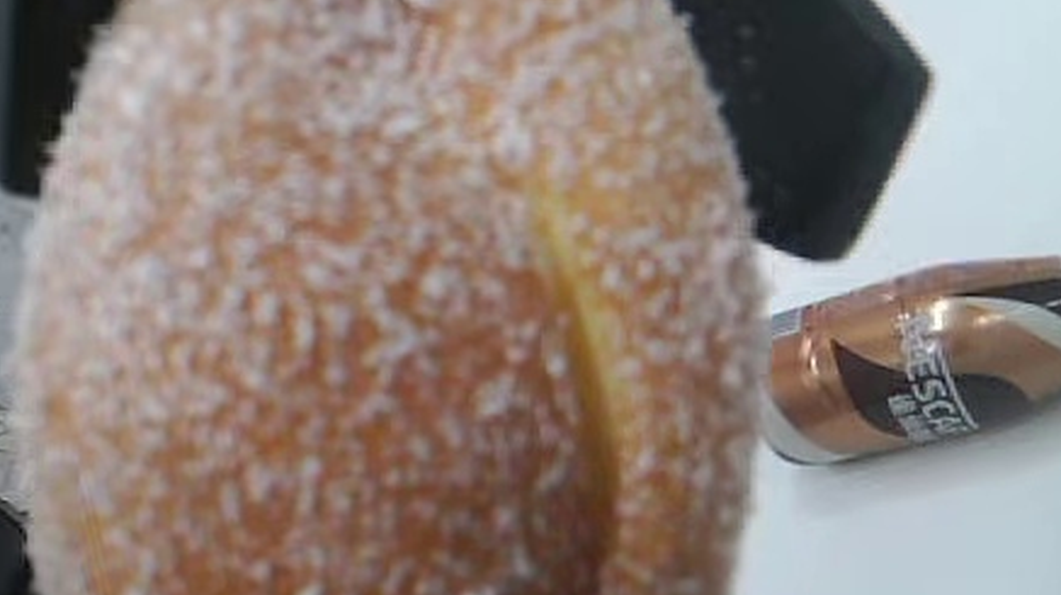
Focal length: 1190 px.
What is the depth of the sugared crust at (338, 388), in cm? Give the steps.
Real size: about 4.8 cm
Edges: (15, 388), (761, 388)
Apparent size = 761 - 15 = 746 px
Distance = focal length * real size / apparent size = 1190 * 4.8 / 746 = 7.7 cm
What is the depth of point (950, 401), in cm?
40.2
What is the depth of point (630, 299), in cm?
7.3
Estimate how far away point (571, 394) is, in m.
0.07
